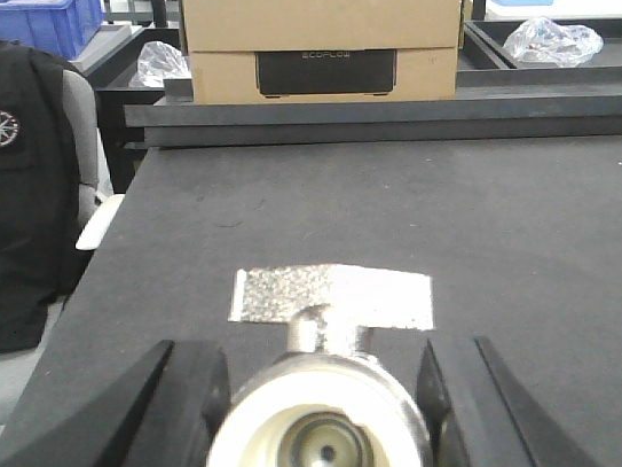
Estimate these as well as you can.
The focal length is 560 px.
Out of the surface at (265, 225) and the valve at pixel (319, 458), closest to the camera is the valve at pixel (319, 458).
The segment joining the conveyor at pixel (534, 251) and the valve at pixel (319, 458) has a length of 69 centimeters.
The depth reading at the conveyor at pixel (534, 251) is 73 centimeters.
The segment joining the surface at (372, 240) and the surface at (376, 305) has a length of 61 centimeters.
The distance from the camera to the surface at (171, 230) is 78 centimeters.
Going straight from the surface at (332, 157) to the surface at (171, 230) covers 32 centimeters.
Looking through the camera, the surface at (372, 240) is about 76 centimeters away.
